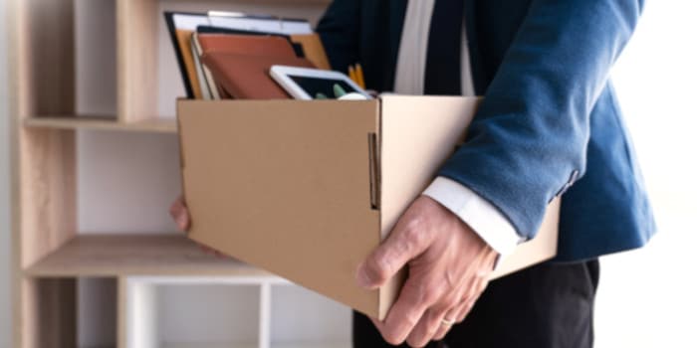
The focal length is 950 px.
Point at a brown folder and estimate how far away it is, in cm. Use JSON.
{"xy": [249, 74], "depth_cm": 113.1}
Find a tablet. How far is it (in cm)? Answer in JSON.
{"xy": [317, 84], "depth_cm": 114.6}
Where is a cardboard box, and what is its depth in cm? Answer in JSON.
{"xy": [321, 182], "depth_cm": 96.3}
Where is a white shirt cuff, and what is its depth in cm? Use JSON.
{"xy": [476, 214], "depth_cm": 90.9}
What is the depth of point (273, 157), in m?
1.021
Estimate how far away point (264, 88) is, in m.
1.108
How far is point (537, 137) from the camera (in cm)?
92.6
